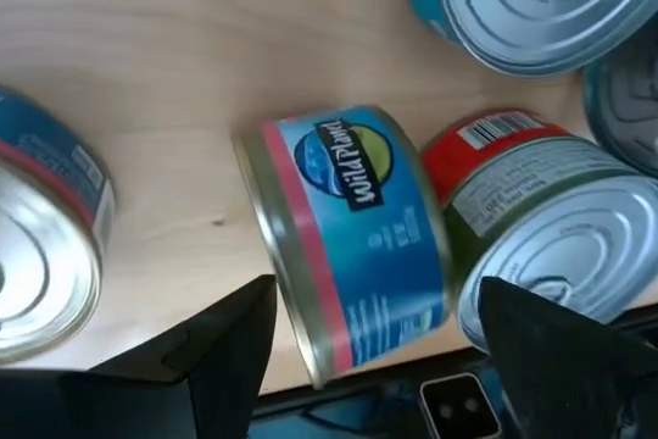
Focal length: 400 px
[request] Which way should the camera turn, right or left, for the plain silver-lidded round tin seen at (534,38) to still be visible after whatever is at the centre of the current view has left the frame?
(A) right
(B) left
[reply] (A)
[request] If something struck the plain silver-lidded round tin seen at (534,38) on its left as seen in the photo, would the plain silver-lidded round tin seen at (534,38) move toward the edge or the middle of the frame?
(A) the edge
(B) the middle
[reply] (A)
